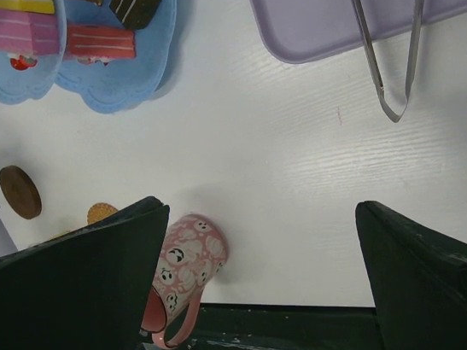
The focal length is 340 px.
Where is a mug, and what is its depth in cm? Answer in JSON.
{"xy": [195, 248], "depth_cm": 38.6}
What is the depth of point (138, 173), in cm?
46.4
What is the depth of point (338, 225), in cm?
34.7
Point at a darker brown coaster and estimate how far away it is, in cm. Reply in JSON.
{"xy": [20, 191], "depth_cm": 62.5}
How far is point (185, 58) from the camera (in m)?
0.36
